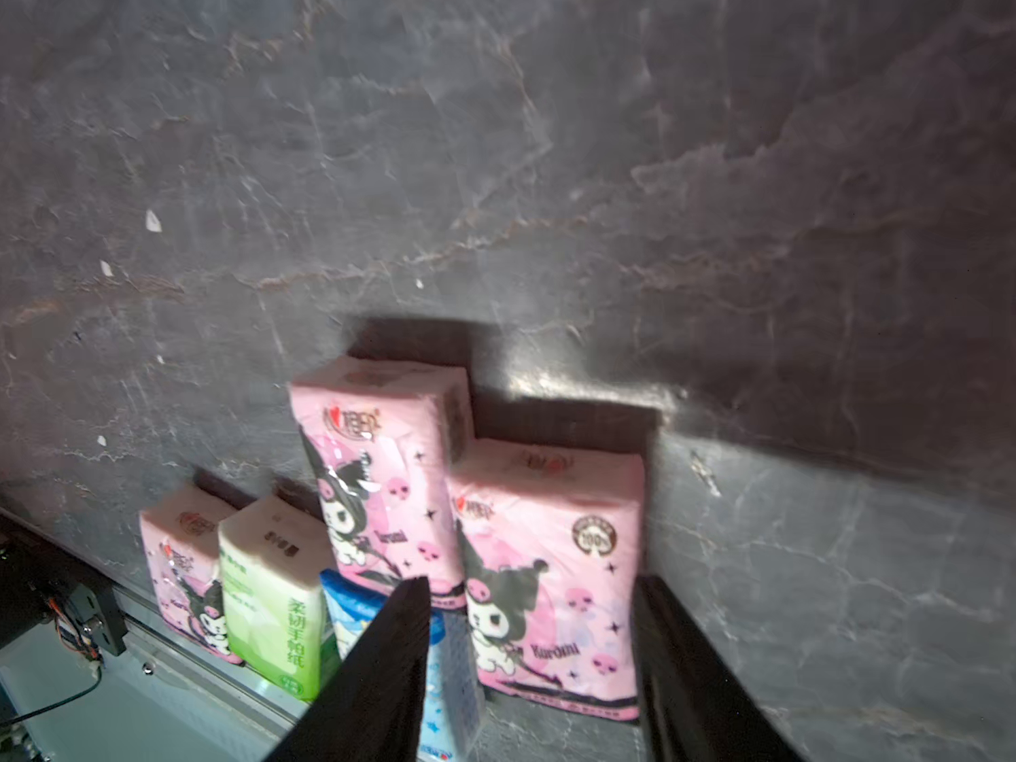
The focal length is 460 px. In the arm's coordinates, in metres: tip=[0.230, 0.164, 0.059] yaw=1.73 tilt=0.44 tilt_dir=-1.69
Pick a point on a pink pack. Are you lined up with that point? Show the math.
Pink pack: pixel (550, 552)
Where the gripper would land: (566, 527)
Gap right in the picture ≈ -0.003 m
Gap up in the picture ≈ -0.009 m
Picture right, in the arm's axes = (cos(yaw), sin(yaw)) = (cos(1.73), sin(1.73)) = (-0.159, 0.987)
Picture up, in the arm's axes = (-sin(yaw), cos(yaw)) = (-0.987, -0.159)
Move = gap right × picture right + gap up × picture up = -0.003 × (-0.159, 0.987) + (-0.009) × (-0.987, -0.159) = (0.009, -0.002) m
New position = tip + move = (0.230, 0.164) + (0.009, -0.002) = (0.239, 0.162) m
Distance to move = √(0.009² + (-0.002)²) = 0.009 m
Lined up (within 0.02 m)? 0.009 < 0.02, so yes
